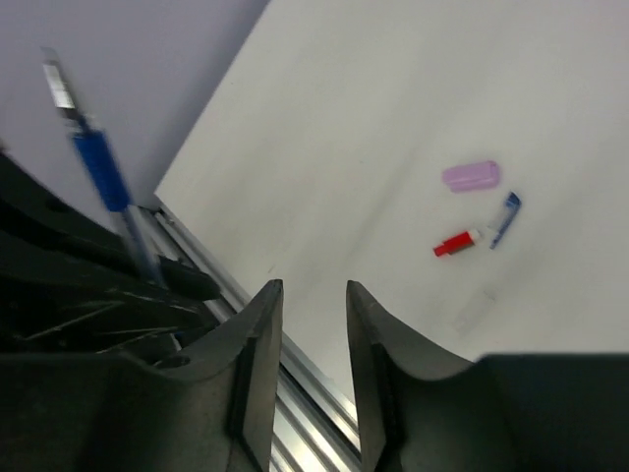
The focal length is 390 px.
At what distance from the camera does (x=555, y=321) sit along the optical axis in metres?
0.287

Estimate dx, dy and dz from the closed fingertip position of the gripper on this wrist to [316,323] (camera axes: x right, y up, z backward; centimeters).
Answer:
(0.0, -6.6, -24.7)

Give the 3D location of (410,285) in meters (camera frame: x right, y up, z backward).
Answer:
(0.084, -0.042, -0.353)

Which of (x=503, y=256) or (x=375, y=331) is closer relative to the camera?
(x=375, y=331)

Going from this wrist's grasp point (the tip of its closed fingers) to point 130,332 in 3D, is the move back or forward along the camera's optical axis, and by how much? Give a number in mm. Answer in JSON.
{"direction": "forward", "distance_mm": 28}

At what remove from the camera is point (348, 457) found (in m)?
0.085

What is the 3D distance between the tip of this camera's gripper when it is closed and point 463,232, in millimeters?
221

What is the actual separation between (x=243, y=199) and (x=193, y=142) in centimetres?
16.1

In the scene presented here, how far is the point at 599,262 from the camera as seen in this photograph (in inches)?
11.08

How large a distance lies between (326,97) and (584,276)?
0.326m

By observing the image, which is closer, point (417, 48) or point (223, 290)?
point (417, 48)

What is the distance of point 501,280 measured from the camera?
1.027 feet

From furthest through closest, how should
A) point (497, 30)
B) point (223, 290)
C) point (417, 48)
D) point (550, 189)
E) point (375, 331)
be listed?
point (223, 290) > point (417, 48) > point (497, 30) > point (550, 189) > point (375, 331)

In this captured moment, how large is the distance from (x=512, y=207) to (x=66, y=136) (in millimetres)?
560

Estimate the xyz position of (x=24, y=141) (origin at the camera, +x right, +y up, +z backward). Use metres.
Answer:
(-0.383, 0.129, -0.494)

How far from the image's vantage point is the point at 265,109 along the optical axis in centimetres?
51.4

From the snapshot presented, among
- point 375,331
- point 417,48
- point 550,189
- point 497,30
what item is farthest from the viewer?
point 417,48

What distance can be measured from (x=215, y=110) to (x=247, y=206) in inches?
7.20

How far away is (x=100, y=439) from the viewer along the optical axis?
30 millimetres

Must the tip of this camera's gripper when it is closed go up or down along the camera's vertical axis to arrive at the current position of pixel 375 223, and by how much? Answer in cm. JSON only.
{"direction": "up", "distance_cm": 3.6}

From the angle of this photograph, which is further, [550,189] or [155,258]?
[550,189]

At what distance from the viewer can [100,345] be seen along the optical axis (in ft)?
0.594

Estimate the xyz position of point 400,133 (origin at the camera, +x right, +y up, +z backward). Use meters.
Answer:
(0.085, 0.110, -0.397)

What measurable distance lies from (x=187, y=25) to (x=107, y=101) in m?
0.158

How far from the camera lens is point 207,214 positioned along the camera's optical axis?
1.731 feet

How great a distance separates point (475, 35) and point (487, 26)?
1.4 cm

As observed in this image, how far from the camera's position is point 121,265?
0.172 meters
